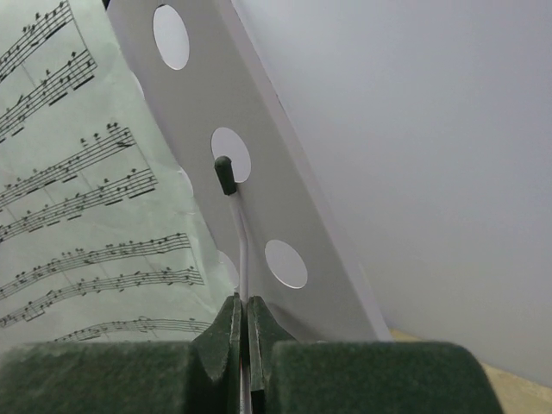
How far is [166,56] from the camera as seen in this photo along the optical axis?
0.128 meters

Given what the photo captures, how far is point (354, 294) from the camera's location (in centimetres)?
11.5

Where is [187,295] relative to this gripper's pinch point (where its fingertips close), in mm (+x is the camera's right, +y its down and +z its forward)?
(-36, 10, 55)

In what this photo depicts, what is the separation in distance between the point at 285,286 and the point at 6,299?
203 mm

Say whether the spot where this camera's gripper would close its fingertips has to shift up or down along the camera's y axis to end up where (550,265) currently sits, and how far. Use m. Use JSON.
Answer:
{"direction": "down", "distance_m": 0.047}

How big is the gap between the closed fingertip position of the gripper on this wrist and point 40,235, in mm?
144

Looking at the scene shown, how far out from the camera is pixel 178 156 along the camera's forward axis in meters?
0.153

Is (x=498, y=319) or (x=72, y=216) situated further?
(x=498, y=319)

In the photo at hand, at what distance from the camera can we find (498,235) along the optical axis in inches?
23.98

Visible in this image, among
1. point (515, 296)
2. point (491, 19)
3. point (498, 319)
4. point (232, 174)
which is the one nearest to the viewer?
point (232, 174)

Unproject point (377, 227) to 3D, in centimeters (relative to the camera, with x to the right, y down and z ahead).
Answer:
(22.0, 4.5, 83.5)

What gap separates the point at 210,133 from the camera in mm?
128

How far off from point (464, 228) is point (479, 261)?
0.065 metres

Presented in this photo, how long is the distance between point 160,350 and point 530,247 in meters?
0.669

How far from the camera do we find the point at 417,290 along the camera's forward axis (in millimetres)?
836

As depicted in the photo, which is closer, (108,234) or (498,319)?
(108,234)

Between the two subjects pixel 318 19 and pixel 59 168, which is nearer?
pixel 59 168

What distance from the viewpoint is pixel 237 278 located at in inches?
6.53

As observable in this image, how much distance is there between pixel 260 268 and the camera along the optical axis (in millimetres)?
144

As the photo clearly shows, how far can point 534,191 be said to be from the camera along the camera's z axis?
1.735ft

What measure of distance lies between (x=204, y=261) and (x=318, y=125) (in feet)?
2.190

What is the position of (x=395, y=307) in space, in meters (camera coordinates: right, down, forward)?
(0.293, 0.248, 0.940)

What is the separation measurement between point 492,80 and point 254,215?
0.491 metres

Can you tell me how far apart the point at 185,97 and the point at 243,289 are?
2.95 inches

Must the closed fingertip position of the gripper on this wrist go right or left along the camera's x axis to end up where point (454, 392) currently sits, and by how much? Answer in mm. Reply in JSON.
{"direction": "right", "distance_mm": 27}

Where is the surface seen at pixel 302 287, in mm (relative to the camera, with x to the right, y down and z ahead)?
(9, 28, 130)

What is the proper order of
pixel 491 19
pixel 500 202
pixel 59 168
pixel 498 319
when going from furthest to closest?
1. pixel 498 319
2. pixel 500 202
3. pixel 491 19
4. pixel 59 168
